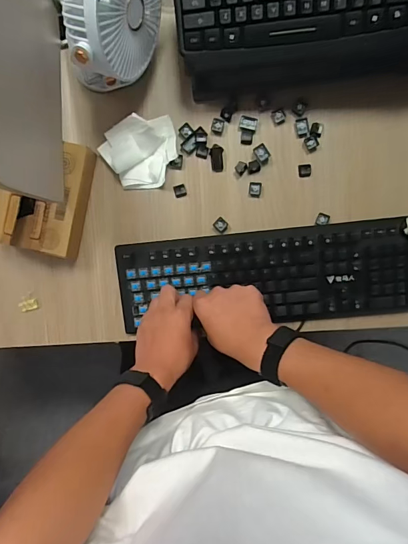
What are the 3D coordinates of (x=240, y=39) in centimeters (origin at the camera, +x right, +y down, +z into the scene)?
(4.5, -28.9, 48.1)

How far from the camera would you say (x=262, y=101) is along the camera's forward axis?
0.584 metres

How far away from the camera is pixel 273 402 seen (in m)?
0.450

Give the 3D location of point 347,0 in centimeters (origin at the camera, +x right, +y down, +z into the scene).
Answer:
(16.6, -31.4, 45.1)

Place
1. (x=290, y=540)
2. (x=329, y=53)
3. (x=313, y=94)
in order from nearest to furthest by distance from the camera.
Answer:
(x=290, y=540), (x=329, y=53), (x=313, y=94)

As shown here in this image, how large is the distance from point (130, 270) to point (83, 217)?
112 millimetres

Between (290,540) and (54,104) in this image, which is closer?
(290,540)

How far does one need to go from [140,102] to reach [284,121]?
8.67 inches

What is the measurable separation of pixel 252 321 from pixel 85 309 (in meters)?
0.286

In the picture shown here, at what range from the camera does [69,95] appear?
0.589 meters

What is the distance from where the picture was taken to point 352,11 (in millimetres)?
454

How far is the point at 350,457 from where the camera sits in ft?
1.051

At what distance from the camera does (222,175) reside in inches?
23.32

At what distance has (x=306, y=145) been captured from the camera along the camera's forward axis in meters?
0.586

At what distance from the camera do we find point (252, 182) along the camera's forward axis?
591mm

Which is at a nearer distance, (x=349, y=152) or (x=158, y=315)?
(x=158, y=315)

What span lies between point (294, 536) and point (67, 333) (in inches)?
18.33

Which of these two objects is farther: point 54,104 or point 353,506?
point 54,104

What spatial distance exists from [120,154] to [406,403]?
1.538ft

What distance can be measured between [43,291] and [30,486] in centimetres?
34.0

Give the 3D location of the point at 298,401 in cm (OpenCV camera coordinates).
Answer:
(11.2, 15.4, 45.7)

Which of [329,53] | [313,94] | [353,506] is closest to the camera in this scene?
[353,506]

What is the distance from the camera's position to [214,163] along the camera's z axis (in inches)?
23.27
